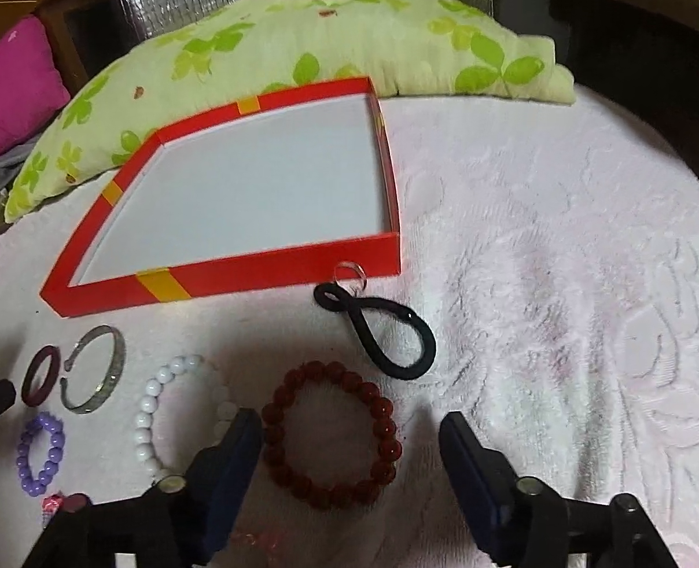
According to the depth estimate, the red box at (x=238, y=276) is one hundred eighty-seven millimetres from the camera.
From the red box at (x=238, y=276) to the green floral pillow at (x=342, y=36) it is three hundred ten millimetres.
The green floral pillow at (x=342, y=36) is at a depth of three hundred twenty-six millimetres.
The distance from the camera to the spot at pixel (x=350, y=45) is three hundred thirty millimetres.
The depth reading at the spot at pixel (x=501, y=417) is one hundred thirty-five millimetres.
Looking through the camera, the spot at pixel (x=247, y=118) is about three hundred sixty-eight millimetres away.
